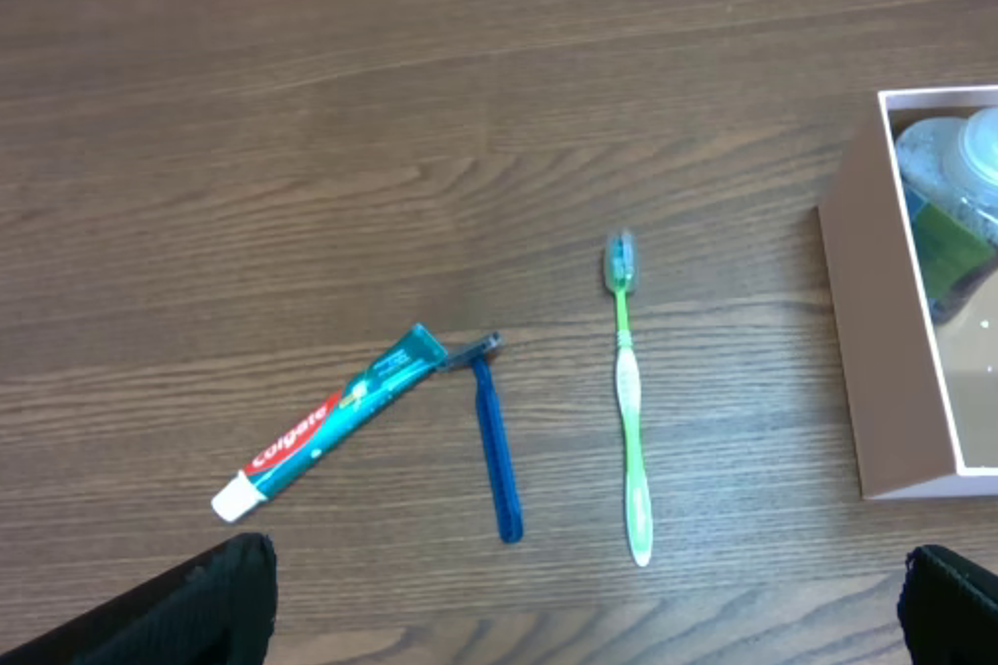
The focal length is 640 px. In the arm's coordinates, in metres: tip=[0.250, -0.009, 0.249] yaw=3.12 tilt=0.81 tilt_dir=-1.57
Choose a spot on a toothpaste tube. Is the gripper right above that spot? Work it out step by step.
Toothpaste tube: pixel (413, 358)
Spot straight below the gripper: (601, 574)
Error right in the image ≈ -0.111 m
Error up in the image ≈ 0.119 m
Image right, in the arm's axes = (cos(yaw), sin(yaw)) = (cos(3.12), sin(3.12)) = (-1.000, 0.022)
Image up, in the arm's axes = (-sin(yaw), cos(yaw)) = (-0.022, -1.000)
Move = error right · image right + error up · image up = -0.111 · (-1.000, 0.022) + 0.119 · (-0.022, -1.000) = (0.108, -0.121) m
New position = tip + move = (0.250, -0.009) + (0.108, -0.121) = (0.358, -0.130) m
Distance to move = √(0.108² + (-0.121)²) = 0.162 m
Lined up (within 0.02 m)? 0.162 ≥ 0.02, so no
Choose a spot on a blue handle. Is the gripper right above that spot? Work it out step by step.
Blue handle: pixel (486, 397)
Spot straight below the gripper: (601, 574)
Error right in the image ≈ -0.066 m
Error up in the image ≈ 0.095 m
Image right, in the arm's axes = (cos(yaw), sin(yaw)) = (cos(3.12), sin(3.12)) = (-1.000, 0.022)
Image up, in the arm's axes = (-sin(yaw), cos(yaw)) = (-0.022, -1.000)
Move = error right · image right + error up · image up = -0.066 · (-1.000, 0.022) + 0.095 · (-0.022, -1.000) = (0.064, -0.096) m
New position = tip + move = (0.250, -0.009) + (0.064, -0.096) = (0.314, -0.105) m
Distance to move = √(0.064² + (-0.096)²) = 0.115 m
Lined up (within 0.02 m)? 0.115 ≥ 0.02, so no
